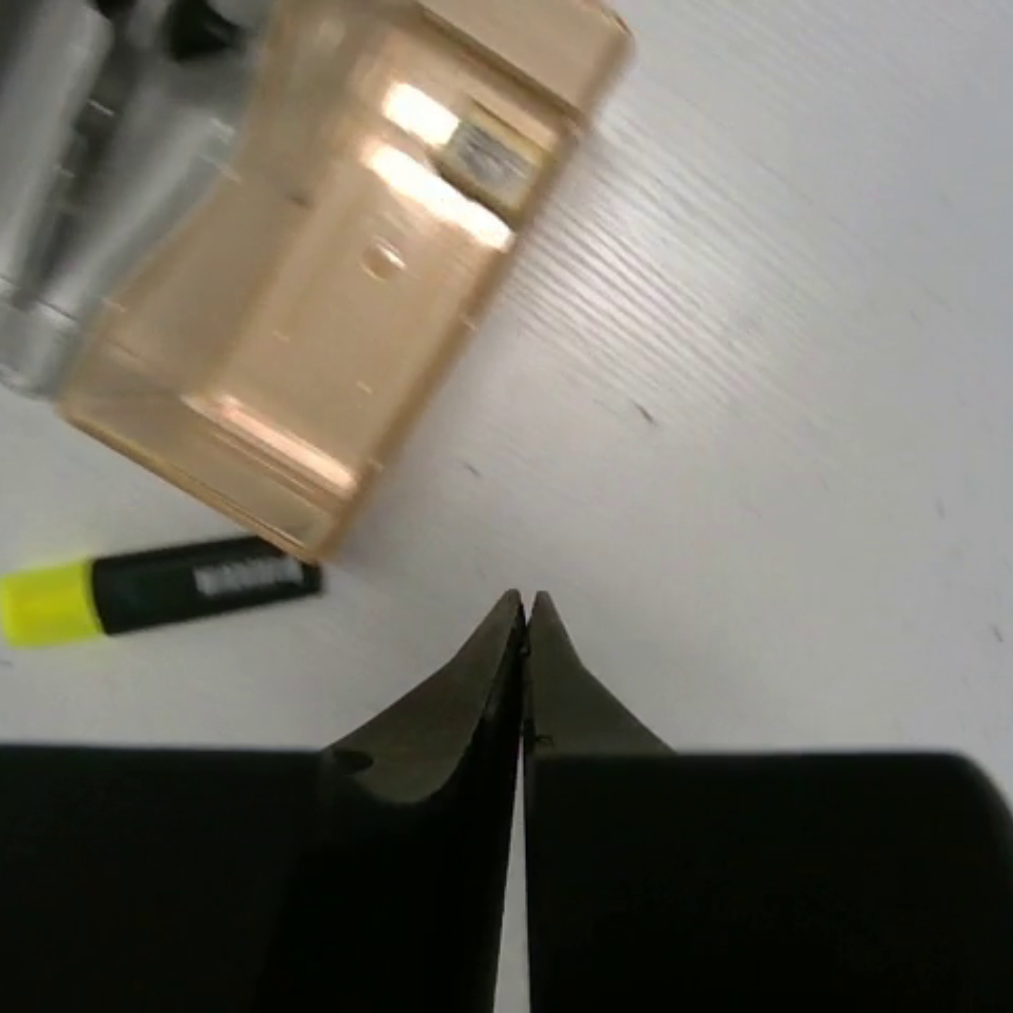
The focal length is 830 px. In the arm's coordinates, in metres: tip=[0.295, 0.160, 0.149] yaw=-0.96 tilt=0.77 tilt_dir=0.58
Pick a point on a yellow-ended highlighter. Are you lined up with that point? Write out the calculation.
Yellow-ended highlighter: at (110, 596)
Going straight down, the gripper lands at: (531, 518)
Gap right in the picture ≈ -0.138 m
Gap up in the picture ≈ -0.024 m
Picture right, in the arm's axes = (cos(yaw), sin(yaw)) = (cos(-0.96), sin(-0.96)) = (0.574, -0.819)
Picture up, in the arm's axes = (-sin(yaw), cos(yaw)) = (0.819, 0.574)
Move = gap right × picture right + gap up × picture up = -0.138 × (0.574, -0.819) + (-0.024) × (0.819, 0.574) = (-0.099, 0.099) m
Target = tip + move = (0.295, 0.160) + (-0.099, 0.099) = (0.196, 0.259) m
Distance to move = √((-0.099)² + 0.099²) = 0.140 m
Lined up (within 0.02 m)? 0.140 ≥ 0.02, so no
